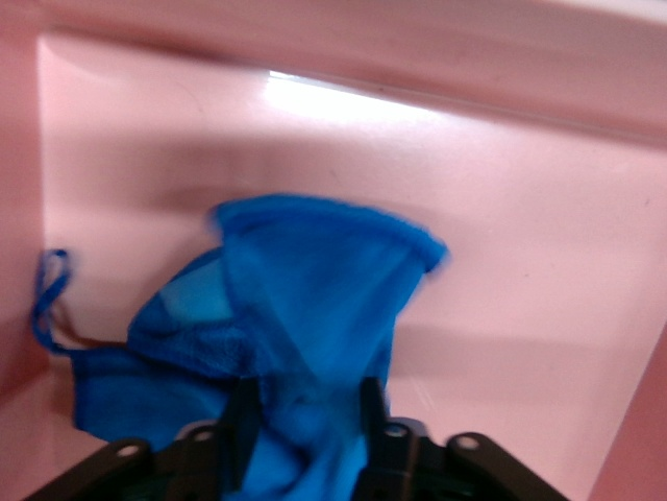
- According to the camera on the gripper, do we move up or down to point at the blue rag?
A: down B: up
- B: up
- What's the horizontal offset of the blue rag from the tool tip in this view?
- Left 0.6 cm.
